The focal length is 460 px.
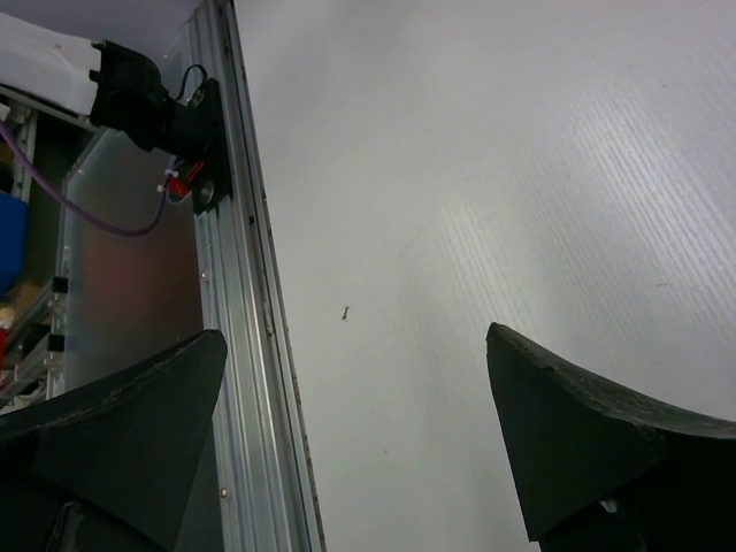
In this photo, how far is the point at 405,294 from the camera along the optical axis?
348mm

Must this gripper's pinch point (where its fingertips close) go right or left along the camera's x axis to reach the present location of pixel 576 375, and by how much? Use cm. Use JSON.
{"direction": "right", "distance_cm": 5.0}

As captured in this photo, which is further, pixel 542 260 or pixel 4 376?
pixel 4 376

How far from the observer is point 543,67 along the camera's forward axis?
12.32 inches

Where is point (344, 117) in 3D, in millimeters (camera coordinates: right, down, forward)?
(-25, -155, 437)

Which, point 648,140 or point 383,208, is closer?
point 648,140

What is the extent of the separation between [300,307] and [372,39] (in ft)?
0.870

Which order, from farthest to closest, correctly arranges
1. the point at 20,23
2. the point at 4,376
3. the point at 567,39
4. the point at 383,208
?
the point at 4,376 → the point at 20,23 → the point at 383,208 → the point at 567,39

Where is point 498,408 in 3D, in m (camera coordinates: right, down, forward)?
(0.038, 0.039, 0.136)

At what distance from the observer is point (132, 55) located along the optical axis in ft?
1.623

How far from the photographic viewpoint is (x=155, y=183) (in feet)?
2.229

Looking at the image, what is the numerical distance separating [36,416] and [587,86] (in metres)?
0.325

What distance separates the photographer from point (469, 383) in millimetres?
299

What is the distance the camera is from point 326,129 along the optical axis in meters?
0.451

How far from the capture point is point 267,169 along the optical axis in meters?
0.502

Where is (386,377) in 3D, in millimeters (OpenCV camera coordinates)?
(12, 74, 342)

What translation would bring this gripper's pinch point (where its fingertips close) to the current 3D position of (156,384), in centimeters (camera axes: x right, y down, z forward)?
(-4.3, 0.5, -4.7)

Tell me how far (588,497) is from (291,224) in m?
0.402

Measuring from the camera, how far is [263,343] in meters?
0.444

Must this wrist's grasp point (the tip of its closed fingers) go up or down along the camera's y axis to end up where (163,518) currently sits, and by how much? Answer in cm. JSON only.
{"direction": "down", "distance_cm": 3.6}

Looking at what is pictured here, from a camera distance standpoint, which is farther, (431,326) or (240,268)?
(240,268)

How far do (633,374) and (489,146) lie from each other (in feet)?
0.586

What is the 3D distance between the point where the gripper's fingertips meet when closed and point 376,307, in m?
0.214

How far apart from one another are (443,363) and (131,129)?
0.435 m

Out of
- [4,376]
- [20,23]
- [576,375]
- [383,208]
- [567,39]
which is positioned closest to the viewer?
[576,375]

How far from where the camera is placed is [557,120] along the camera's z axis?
0.299 metres

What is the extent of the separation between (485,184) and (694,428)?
274 millimetres
